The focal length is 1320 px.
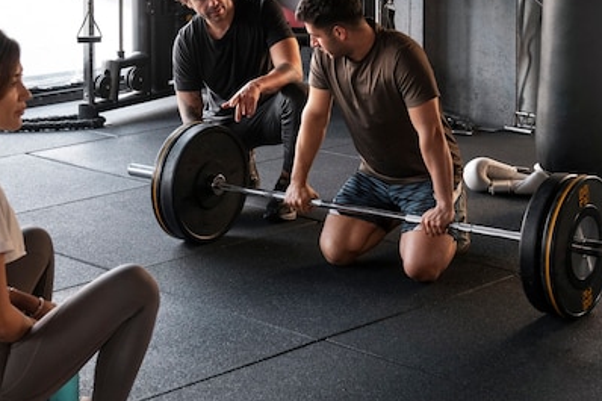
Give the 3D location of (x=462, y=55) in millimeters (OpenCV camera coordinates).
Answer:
(758, -684, 6225)

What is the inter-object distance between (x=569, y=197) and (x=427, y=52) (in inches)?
123

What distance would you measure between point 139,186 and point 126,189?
0.27 feet

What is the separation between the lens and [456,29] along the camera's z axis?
20.4 feet

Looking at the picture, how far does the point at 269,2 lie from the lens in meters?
4.49

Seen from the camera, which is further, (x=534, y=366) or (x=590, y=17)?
(x=590, y=17)

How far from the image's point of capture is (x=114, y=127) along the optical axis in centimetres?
612

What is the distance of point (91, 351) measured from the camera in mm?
2311

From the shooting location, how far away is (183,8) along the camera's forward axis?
21.7 feet

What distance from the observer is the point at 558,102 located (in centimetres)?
429

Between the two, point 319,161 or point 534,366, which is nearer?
point 534,366

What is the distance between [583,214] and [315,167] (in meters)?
2.07

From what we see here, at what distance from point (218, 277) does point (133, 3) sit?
3.15 metres

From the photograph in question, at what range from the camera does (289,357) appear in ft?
10.4

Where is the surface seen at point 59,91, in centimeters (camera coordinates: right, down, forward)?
(-123, -55, 665)

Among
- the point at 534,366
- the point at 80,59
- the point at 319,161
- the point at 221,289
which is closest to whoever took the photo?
the point at 534,366

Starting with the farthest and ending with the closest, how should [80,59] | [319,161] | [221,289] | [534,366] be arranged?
[80,59]
[319,161]
[221,289]
[534,366]

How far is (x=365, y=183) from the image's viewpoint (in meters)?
3.96

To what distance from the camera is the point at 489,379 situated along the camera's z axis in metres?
3.05

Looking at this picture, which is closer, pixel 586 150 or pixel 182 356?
pixel 182 356

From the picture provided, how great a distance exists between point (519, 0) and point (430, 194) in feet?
8.01

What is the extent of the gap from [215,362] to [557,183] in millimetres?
963

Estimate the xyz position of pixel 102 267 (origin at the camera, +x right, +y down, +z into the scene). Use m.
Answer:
(-0.60, 0.20, 3.95)
